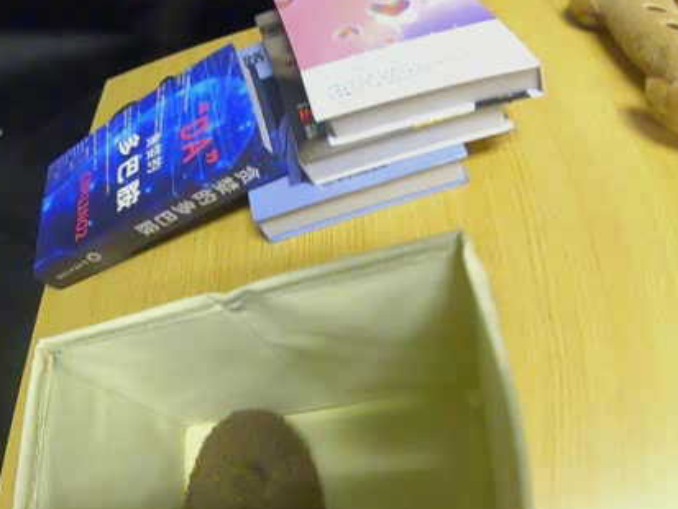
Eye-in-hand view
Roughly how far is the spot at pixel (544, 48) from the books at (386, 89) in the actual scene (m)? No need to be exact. 0.24 m
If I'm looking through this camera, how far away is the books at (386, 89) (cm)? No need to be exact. 34 cm
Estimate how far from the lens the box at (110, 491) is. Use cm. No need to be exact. 23 cm
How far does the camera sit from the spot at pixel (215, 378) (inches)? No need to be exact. 10 in
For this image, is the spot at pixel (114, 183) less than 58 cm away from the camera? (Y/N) Y
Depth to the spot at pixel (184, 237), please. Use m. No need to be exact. 0.44 m
